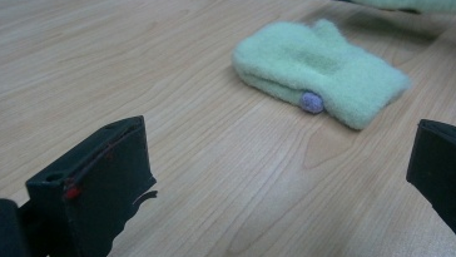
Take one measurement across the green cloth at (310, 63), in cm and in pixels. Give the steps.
Actual size ~ 10.5 cm
Edges: (253, 35), (387, 102)
Size in the image = sqrt((387 - 253)**2 + (102 - 35)**2) = 150 px
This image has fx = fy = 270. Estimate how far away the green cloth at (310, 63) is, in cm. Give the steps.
Depth = focal length * actual size / size in the image = 270 * 10.5 / 150 = 18.9 cm
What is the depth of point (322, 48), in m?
0.199
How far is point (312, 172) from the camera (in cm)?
14.7
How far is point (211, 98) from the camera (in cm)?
19.4
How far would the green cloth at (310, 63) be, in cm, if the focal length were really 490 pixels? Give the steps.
Depth = focal length * actual size / size in the image = 490 * 10.5 / 150 = 34.3 cm
